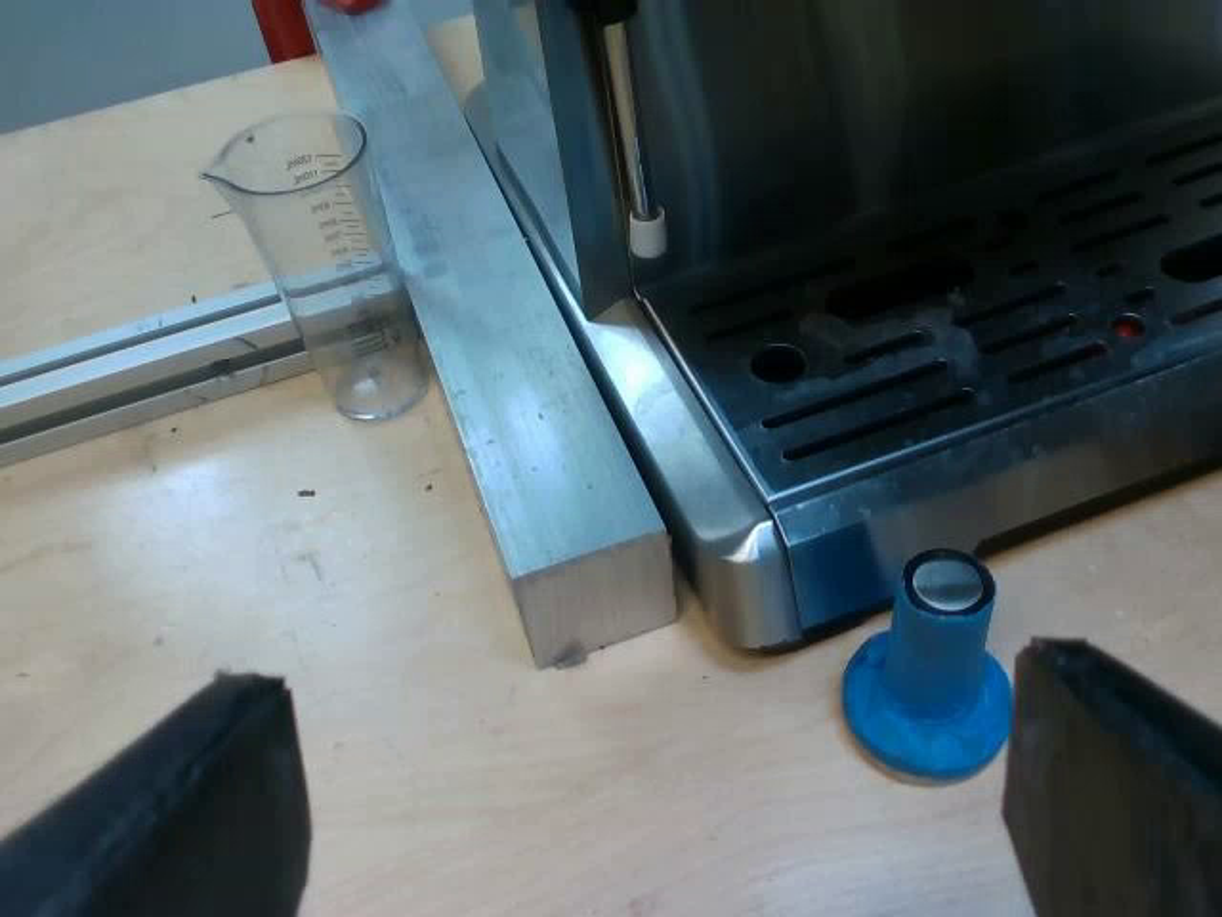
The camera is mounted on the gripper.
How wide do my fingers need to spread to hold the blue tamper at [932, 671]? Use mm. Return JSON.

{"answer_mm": 47}

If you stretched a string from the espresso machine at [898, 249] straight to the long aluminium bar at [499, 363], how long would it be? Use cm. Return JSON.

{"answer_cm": 15.2}

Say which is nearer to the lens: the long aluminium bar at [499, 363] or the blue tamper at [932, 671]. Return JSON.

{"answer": "blue tamper"}

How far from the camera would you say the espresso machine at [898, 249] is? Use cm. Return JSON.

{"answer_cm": 42.7}

